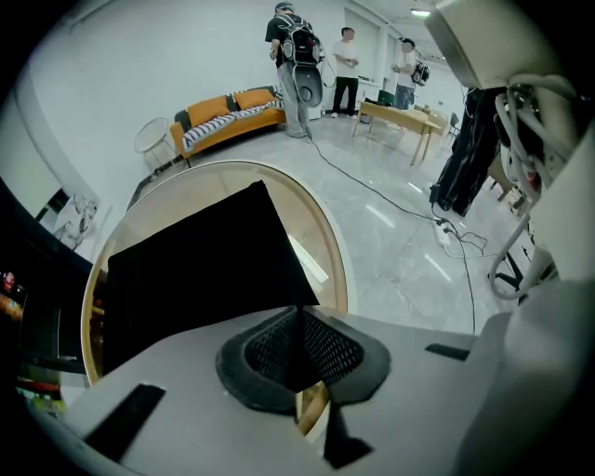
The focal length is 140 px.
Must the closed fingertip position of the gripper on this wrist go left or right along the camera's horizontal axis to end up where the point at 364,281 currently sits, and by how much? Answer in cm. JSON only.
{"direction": "right", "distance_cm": 29.2}

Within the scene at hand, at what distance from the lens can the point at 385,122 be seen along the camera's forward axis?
85.60 inches

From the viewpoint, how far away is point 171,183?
29.8 centimetres

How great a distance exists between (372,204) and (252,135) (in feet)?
6.230

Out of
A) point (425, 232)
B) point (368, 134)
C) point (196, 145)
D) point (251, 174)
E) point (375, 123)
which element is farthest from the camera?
point (375, 123)

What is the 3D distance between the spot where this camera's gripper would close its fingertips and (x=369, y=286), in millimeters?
580

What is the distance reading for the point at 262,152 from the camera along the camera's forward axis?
1.340 m

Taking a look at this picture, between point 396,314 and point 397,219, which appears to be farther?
point 397,219

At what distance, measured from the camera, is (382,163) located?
3.810 feet

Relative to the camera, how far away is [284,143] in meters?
1.431

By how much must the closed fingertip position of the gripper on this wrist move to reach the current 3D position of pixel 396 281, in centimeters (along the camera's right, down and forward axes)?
(45.6, 16.2, 46.0)

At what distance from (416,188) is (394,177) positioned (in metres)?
0.208

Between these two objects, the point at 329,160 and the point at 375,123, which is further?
the point at 375,123

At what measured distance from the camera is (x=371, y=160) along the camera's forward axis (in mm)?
1181

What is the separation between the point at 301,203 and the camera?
0.222m

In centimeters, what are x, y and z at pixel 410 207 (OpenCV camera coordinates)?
(78.8, -19.9, 82.6)

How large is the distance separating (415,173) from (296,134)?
141.6 centimetres

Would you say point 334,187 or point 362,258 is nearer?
point 362,258

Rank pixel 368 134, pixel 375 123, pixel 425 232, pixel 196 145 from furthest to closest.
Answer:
pixel 375 123 → pixel 368 134 → pixel 196 145 → pixel 425 232

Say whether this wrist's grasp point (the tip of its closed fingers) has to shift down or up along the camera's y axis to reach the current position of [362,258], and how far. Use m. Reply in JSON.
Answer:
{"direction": "down", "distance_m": 0.059}

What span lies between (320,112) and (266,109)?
4.048 ft

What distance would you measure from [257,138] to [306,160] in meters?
0.938

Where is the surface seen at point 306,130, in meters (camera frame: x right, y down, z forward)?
(0.097, -1.324, 1.516)

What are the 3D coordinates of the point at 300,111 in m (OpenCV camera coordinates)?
(0.026, -1.492, 1.345)

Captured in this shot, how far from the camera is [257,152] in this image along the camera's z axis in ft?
4.368

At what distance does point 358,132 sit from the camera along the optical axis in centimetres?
166.5

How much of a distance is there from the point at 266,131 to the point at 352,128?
1.309 meters
